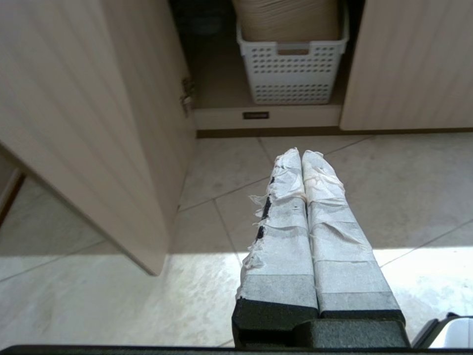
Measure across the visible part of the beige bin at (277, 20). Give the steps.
Real span ≈ 23.6 cm
Edges: (239, 20), (338, 20)
Span in the image = 338 - 239 = 99 px
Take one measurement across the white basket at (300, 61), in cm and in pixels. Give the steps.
Real span ≈ 23.3 cm
Edges: (245, 67), (340, 57)
Span in the image = √((340 - 245)² + (67 - 57)²) = 96 px
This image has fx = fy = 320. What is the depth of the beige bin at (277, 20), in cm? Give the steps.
Depth = focal length × real span / span in the image = 320 × 23.6 / 99 = 76.3 cm
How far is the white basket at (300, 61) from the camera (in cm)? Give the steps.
Depth = focal length × real span / span in the image = 320 × 23.3 / 96 = 77.7 cm
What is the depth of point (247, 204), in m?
0.82
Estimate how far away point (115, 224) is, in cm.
51.3
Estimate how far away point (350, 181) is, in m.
0.85
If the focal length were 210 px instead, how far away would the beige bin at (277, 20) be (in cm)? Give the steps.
Depth = focal length × real span / span in the image = 210 × 23.6 / 99 = 50.1 cm
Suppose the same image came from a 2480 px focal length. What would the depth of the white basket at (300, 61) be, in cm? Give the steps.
Depth = focal length × real span / span in the image = 2480 × 23.3 / 96 = 601.9 cm
